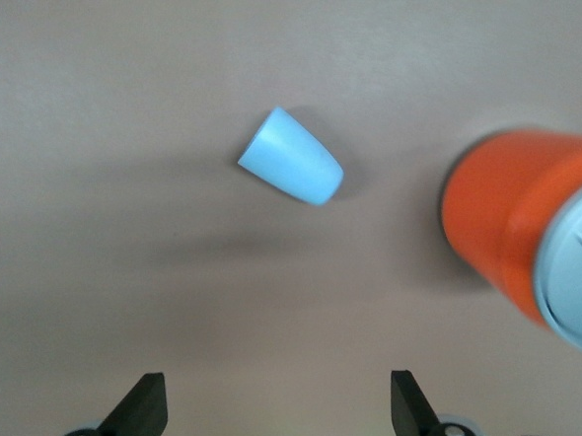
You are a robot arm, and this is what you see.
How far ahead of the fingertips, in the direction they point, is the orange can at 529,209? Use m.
0.153 meters.
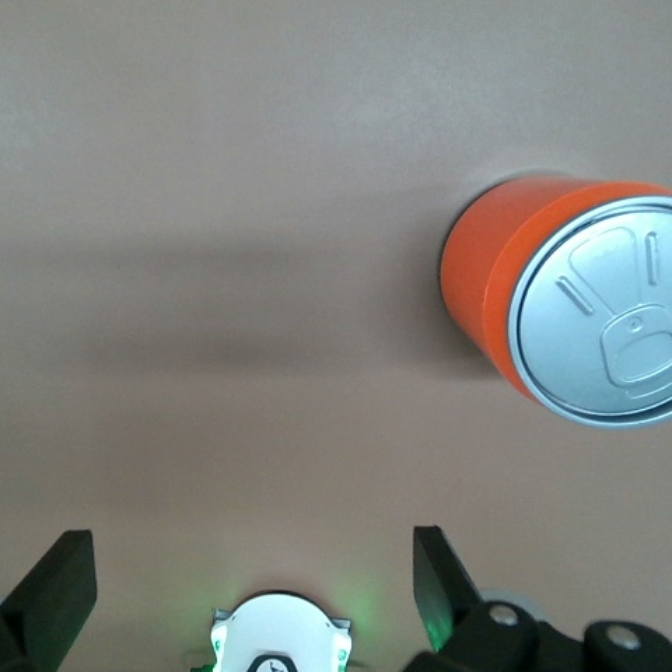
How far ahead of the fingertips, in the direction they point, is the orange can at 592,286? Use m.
0.207 meters.
